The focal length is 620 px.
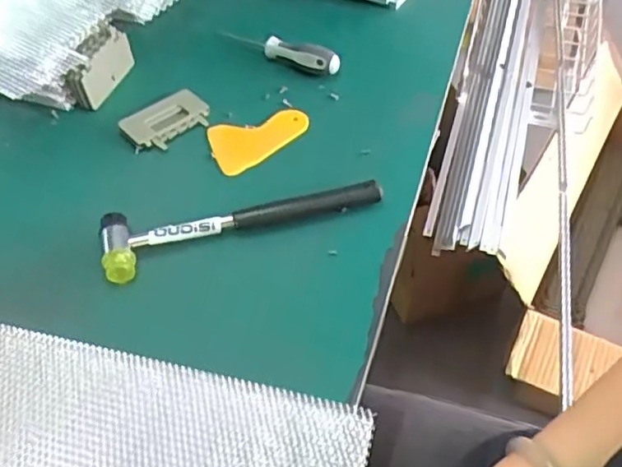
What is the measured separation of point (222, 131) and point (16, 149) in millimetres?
209

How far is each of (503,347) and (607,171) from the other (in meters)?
0.413

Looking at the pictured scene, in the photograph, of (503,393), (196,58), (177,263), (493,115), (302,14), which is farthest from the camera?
(503,393)

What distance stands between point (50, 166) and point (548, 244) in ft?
2.502

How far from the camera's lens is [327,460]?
416 millimetres

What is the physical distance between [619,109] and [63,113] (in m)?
1.066

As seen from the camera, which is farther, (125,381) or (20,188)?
(20,188)

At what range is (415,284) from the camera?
125.1cm

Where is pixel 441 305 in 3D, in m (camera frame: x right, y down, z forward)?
(0.268, 0.148, 1.279)

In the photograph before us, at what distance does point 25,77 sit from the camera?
609 millimetres

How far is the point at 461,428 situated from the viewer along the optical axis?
1.923ft

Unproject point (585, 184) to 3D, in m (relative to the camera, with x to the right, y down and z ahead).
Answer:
(0.538, -0.096, 1.222)

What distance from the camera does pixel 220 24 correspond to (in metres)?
0.733

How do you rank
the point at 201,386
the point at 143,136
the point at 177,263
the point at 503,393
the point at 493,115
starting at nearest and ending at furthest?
1. the point at 201,386
2. the point at 177,263
3. the point at 143,136
4. the point at 493,115
5. the point at 503,393

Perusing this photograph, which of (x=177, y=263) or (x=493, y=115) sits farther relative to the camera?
(x=493, y=115)

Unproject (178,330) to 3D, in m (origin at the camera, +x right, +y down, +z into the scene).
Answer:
(-0.120, 0.088, 0.568)

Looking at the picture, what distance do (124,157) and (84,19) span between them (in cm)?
14.8

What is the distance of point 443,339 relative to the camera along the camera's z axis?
51.49 inches

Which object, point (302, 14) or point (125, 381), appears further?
point (302, 14)

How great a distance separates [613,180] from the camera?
4.036 feet

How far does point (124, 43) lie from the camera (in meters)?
0.664

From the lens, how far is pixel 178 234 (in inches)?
20.64

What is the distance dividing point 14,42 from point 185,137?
0.188 m
